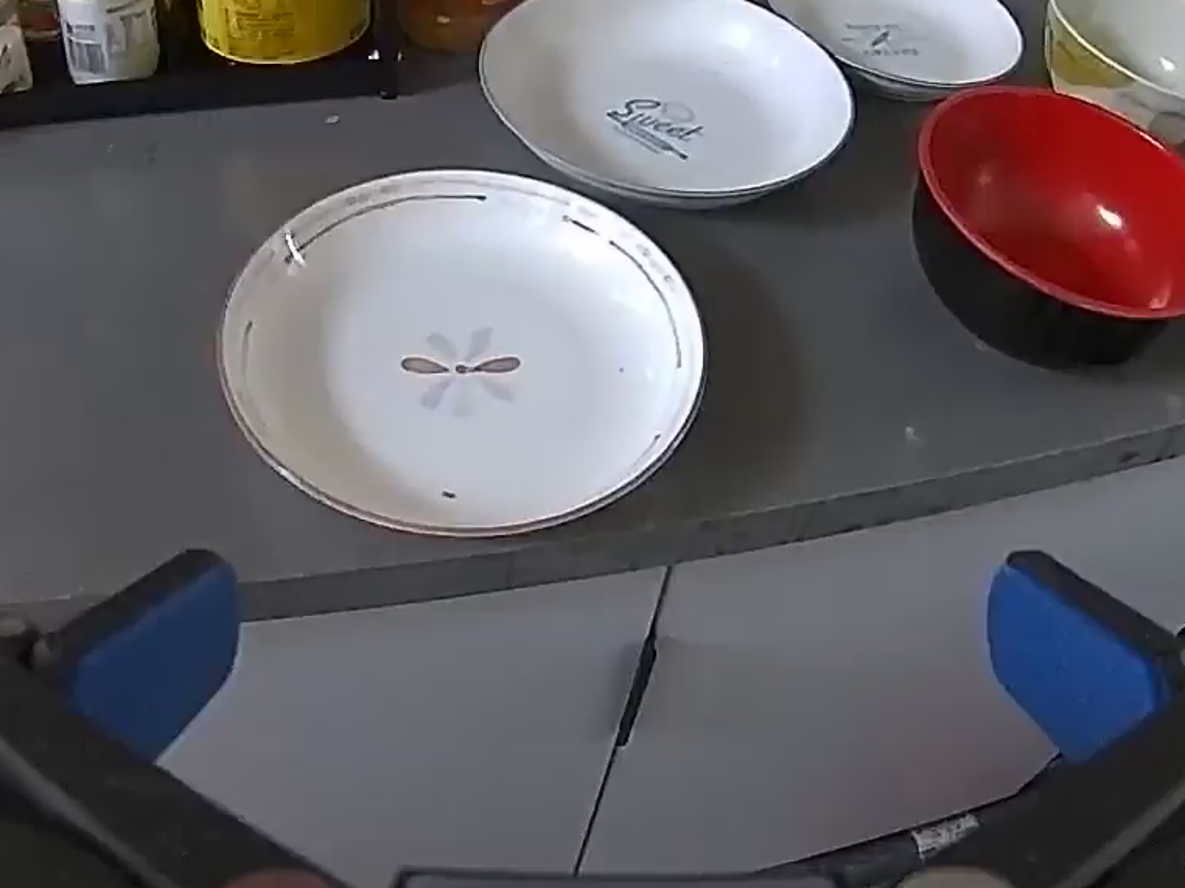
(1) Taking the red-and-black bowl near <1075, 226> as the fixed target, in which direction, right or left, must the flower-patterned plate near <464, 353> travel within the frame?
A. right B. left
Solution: A.
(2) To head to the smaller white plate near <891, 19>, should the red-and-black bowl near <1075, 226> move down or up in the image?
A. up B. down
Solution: A.
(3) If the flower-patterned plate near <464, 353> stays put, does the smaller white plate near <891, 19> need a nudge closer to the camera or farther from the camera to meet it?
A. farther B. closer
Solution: B.
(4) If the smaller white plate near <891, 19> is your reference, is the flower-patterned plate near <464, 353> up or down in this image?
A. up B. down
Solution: B.
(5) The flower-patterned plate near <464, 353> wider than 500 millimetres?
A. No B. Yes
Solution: A.
